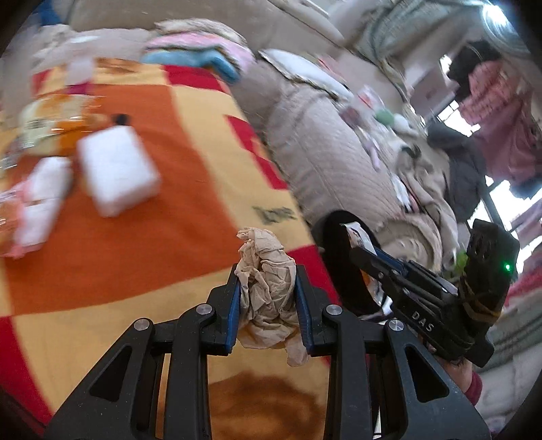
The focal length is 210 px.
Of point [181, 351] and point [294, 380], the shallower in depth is point [181, 351].
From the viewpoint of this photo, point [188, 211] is 7.6 in away.
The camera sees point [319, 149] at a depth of 35.0 in.
